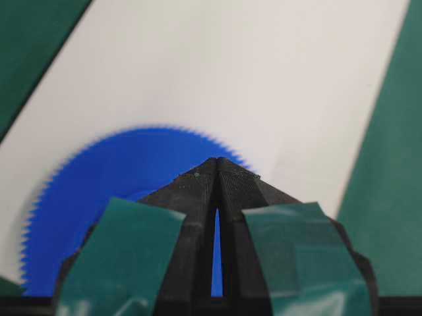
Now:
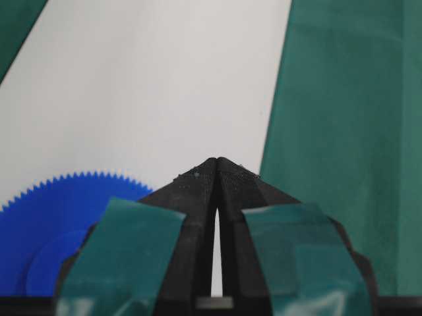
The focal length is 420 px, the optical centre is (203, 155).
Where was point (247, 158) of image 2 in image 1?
[342, 145]
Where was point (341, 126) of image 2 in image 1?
out of view
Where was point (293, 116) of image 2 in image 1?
[402, 104]
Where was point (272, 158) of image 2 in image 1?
[370, 149]
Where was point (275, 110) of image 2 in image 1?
[383, 95]
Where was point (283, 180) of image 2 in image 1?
[377, 176]
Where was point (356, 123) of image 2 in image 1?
out of view
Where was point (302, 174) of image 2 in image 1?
[401, 173]
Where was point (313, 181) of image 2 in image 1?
[412, 183]
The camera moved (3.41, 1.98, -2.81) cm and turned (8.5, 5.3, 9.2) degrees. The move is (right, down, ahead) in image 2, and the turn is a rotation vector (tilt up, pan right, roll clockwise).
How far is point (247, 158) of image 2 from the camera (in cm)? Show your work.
Match in image 1: (342, 145)
Lens distortion: small
With the camera's turn undone = (342, 145) rotated by (-8.5, -5.3, -9.2) degrees = (302, 188)
Parallax in x = 302 - 247 = 55 px
Pixels from centre = 302 - 203 = 99 px
Depth = (focal length × move right - pixels from centre × move ahead) / parallax = (420 × 3.41 - 99 × (-2.81)) / 55 = (1432.2 - (-278.19)) / 55 = 1710.39 / 55 = 31.1 cm
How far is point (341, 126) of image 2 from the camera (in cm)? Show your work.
Match in image 1: out of view, so can't triangulate
Estimated depth ≈ 32.2 cm
